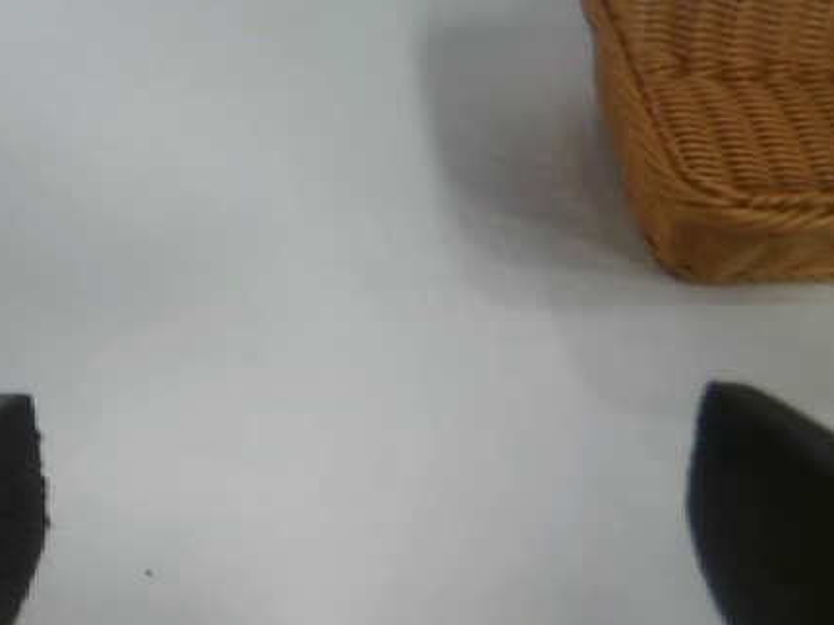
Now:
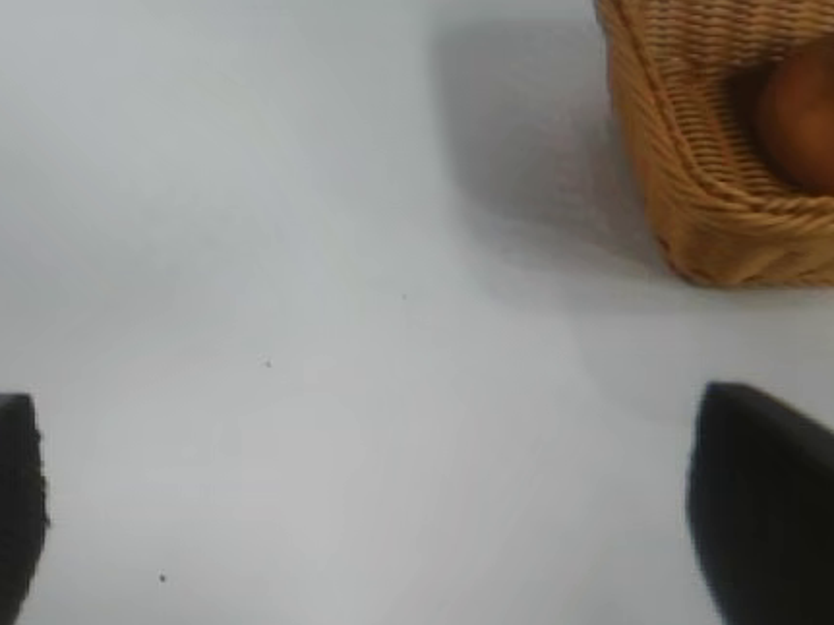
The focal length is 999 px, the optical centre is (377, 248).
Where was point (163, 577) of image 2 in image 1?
[150, 572]
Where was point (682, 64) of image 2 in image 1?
[668, 59]
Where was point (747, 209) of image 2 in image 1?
[732, 205]
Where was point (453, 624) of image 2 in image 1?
[442, 621]
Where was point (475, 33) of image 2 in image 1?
[462, 29]
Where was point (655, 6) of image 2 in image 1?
[641, 2]
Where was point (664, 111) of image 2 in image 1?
[650, 107]
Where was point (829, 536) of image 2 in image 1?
on the gripper
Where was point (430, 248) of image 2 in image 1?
[418, 245]
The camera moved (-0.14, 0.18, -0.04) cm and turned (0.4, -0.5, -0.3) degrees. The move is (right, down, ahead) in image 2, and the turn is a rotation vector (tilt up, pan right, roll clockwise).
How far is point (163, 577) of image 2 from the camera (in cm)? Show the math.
Same point in image 1: (150, 572)
Lens distortion: small
Without the rotation = (150, 572) rotated by (-0.4, 0.5, 0.3) degrees = (157, 578)
Shift in x = 157 − 163 = -6 px, too small to triangulate
Depth by eye ≈ 36.3 cm
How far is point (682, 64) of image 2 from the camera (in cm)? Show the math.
Same point in image 1: (668, 59)
Lens distortion: small
Without the rotation = (668, 59) rotated by (-0.4, 0.5, 0.3) degrees = (678, 67)
Shift in x = 678 − 682 = -4 px, too small to triangulate
Depth by eye ≈ 53.4 cm
